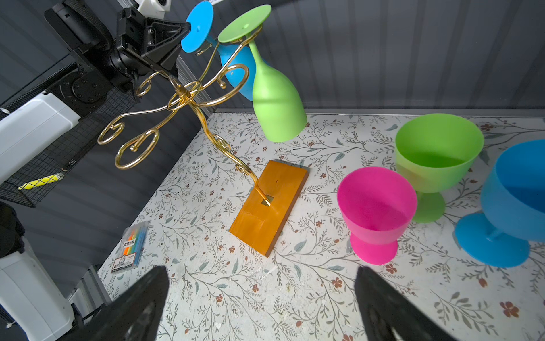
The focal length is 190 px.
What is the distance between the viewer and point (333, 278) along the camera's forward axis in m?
0.359

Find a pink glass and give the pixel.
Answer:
(375, 202)

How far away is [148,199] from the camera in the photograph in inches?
30.52

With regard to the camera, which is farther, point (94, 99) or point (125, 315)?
point (94, 99)

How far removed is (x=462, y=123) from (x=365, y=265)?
24.4cm

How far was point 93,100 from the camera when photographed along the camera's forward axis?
0.311 metres

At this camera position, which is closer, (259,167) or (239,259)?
(239,259)

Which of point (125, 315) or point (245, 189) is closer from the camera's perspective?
point (125, 315)

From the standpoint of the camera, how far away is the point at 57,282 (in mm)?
587

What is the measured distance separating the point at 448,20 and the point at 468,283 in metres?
0.398

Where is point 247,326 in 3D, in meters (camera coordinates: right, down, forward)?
(-0.048, 0.277, 0.369)

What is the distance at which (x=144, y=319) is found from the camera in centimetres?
7.1

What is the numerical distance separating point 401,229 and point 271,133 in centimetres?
21.5

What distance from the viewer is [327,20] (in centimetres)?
42.5

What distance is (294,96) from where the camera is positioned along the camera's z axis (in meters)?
0.308

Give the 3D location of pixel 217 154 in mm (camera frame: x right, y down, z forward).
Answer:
(-207, -55, 700)

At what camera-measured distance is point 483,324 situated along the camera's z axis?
0.888ft

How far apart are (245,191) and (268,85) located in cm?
32.5
